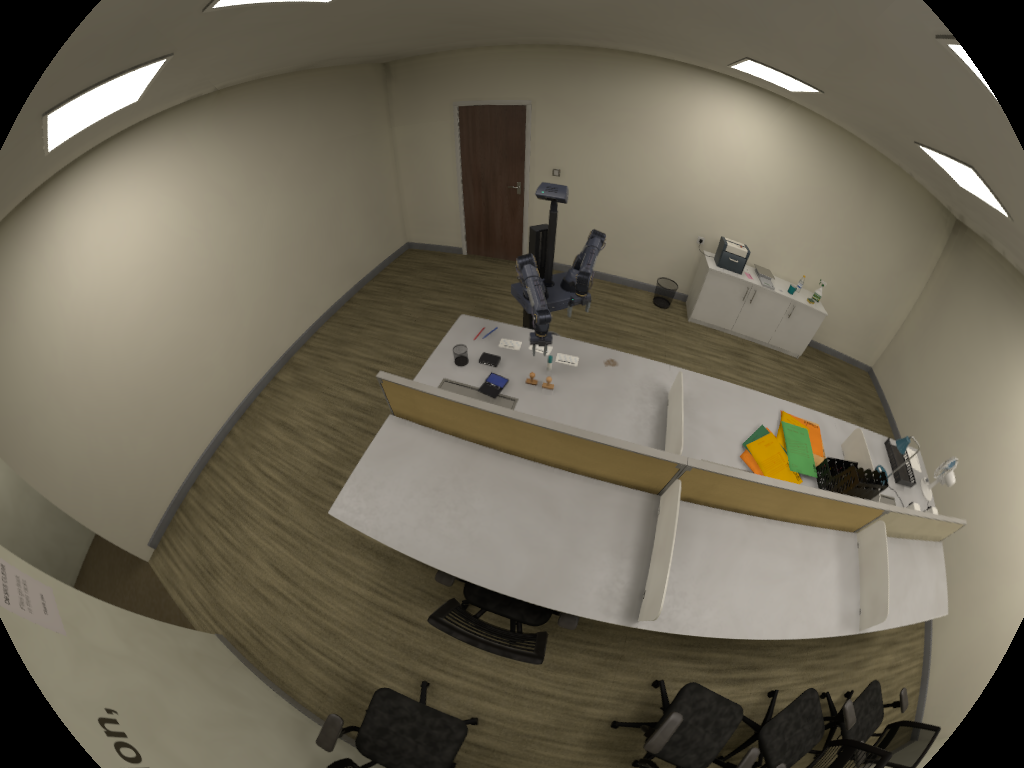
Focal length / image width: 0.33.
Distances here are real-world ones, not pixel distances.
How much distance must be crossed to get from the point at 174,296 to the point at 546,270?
2817mm

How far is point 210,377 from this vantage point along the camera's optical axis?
209.5 centimetres

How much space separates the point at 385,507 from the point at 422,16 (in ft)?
8.835

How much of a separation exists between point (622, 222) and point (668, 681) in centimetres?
406.9

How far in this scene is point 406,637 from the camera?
1505mm

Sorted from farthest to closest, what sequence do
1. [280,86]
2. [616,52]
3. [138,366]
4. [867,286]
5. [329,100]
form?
1. [867,286]
2. [329,100]
3. [616,52]
4. [280,86]
5. [138,366]

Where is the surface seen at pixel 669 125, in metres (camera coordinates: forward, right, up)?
(2.351, 1.518, 2.491)

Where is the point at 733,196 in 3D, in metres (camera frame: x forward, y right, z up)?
(2.589, 2.275, 1.926)

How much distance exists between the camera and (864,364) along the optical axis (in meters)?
2.963

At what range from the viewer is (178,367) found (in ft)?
5.757

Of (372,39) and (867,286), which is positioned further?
(867,286)

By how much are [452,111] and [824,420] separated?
4494mm

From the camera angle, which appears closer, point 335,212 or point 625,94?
point 625,94

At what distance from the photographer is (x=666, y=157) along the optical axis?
8.554 ft

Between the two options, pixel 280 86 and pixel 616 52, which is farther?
pixel 616 52

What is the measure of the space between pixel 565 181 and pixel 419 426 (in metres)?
3.052

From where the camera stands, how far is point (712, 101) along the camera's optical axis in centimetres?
198.6

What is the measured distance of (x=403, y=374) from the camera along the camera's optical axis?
9.376 ft

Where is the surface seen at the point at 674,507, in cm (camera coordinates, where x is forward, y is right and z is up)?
(113.8, 62.2, -47.3)

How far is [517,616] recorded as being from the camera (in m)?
1.286

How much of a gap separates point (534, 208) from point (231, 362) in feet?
11.616

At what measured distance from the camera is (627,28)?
4.002 ft

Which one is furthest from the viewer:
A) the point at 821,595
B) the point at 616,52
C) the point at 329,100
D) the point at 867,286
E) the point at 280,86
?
the point at 867,286
